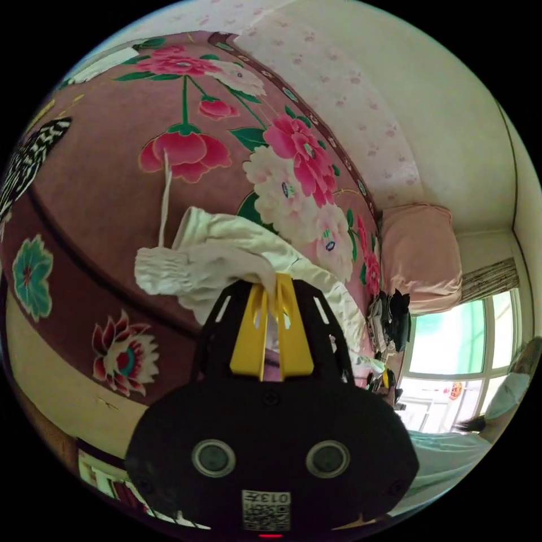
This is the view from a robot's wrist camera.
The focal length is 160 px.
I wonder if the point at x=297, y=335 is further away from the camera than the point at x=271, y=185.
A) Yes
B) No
B) No
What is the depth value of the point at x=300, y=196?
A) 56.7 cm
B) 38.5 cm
A) 56.7 cm
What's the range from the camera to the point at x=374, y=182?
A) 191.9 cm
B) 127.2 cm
B) 127.2 cm
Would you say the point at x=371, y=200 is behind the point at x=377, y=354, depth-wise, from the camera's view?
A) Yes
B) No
A) Yes
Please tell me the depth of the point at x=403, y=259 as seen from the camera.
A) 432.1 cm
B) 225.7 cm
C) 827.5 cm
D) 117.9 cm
D) 117.9 cm
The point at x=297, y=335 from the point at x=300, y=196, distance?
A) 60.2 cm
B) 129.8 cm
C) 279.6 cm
A) 60.2 cm
